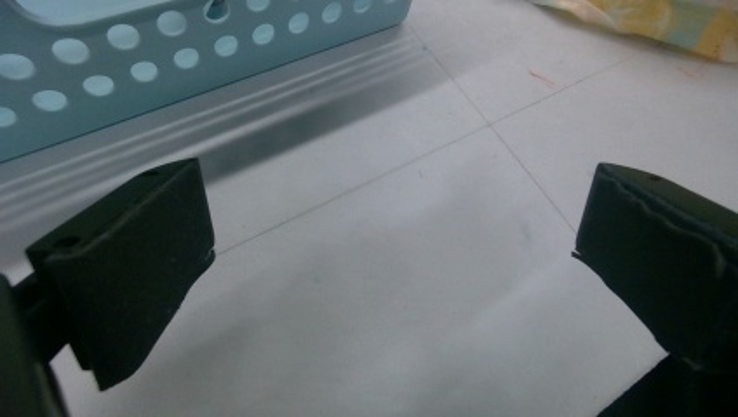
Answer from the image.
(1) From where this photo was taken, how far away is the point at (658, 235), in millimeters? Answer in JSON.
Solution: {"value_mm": 66}
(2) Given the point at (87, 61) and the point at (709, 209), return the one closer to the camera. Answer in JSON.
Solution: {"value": "point at (709, 209)"}
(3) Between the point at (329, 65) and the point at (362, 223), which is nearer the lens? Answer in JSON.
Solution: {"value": "point at (362, 223)"}
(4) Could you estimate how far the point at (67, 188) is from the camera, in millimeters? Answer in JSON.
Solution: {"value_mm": 131}
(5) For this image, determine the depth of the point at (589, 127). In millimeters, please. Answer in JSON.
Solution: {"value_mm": 168}
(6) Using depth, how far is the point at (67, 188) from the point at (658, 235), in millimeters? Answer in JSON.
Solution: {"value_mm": 170}
